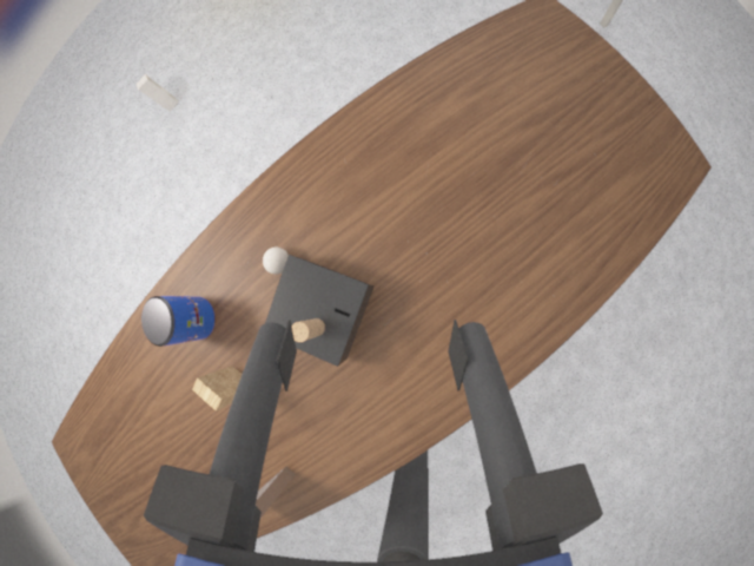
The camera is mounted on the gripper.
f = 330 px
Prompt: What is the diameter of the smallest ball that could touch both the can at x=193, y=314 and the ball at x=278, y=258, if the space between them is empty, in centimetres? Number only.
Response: 12.7

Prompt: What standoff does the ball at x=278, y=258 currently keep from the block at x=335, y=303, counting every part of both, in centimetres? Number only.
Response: 1.1

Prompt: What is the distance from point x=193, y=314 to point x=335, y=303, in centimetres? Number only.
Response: 22.6

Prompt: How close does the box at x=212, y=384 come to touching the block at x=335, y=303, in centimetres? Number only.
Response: 10.2

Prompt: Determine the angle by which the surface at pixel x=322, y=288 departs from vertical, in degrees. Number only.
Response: 90

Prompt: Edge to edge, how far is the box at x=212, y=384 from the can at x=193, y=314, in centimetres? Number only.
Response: 6.5

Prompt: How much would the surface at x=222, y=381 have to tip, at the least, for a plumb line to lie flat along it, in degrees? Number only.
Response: 0

